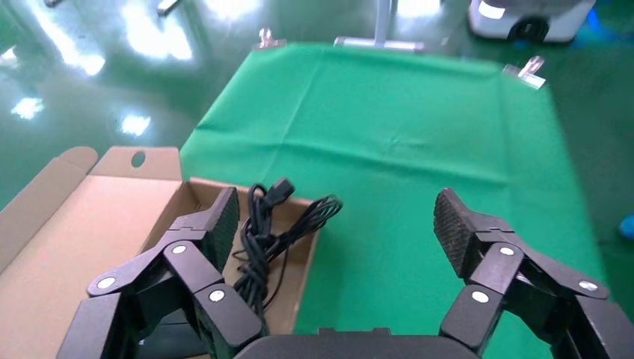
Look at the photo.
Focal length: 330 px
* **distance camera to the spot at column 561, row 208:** 44.4 cm
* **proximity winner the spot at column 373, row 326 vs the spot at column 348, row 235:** the spot at column 373, row 326
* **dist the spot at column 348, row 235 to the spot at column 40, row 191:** 44.6 cm
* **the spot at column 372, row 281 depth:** 38.8 cm
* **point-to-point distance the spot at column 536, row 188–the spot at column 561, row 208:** 4.0 cm
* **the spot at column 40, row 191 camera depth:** 46.5 cm
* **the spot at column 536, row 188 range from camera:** 46.5 cm
